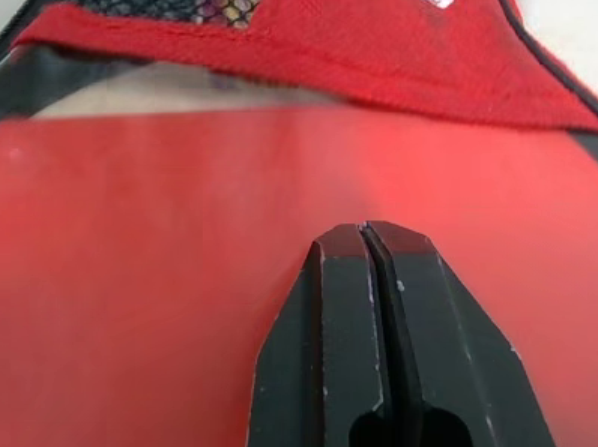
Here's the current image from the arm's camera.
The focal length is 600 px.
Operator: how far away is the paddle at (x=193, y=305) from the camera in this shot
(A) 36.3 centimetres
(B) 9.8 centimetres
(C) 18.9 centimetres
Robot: B
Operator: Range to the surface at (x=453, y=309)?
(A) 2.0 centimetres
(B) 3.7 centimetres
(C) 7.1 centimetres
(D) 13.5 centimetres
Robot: C
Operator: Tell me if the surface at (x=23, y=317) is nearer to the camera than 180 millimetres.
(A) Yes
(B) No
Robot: A
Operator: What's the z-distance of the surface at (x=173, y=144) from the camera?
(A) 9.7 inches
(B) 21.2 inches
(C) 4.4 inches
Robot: C
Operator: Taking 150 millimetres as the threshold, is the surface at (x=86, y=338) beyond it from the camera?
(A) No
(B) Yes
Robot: A
